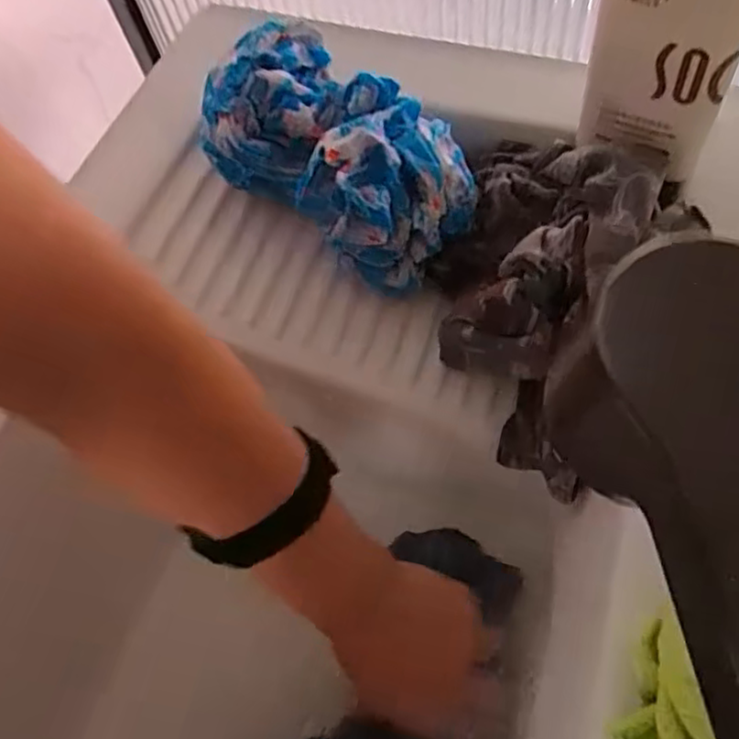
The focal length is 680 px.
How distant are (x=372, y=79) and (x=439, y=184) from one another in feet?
0.268

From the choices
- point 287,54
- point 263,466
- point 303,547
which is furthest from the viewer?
point 287,54

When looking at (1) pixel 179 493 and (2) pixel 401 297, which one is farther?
(2) pixel 401 297

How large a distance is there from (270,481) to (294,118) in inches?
9.23

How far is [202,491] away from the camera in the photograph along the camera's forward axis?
0.302 metres

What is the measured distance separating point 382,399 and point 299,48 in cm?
22.6

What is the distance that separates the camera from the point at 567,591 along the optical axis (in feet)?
1.295

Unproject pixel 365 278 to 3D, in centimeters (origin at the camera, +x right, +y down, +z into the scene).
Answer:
(0.0, -5.8, 43.1)

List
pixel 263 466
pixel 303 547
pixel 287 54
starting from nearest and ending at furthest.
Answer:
pixel 263 466 → pixel 303 547 → pixel 287 54

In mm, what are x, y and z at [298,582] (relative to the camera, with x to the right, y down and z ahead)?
(-35, 113, 368)

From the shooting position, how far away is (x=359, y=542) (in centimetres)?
38.2

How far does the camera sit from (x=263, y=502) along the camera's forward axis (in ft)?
0.997

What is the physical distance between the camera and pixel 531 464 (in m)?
0.416

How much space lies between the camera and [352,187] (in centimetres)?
38.2

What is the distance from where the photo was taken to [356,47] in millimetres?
497

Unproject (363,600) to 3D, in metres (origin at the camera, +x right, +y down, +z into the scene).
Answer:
(-0.001, 0.129, 0.387)

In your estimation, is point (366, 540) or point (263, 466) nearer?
point (263, 466)

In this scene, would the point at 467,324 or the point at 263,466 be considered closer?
the point at 263,466

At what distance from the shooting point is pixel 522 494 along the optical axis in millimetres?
440

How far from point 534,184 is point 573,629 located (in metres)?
0.271

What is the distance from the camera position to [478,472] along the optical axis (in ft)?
1.458

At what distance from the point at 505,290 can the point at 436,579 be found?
0.574ft

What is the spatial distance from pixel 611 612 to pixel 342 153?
1.006ft
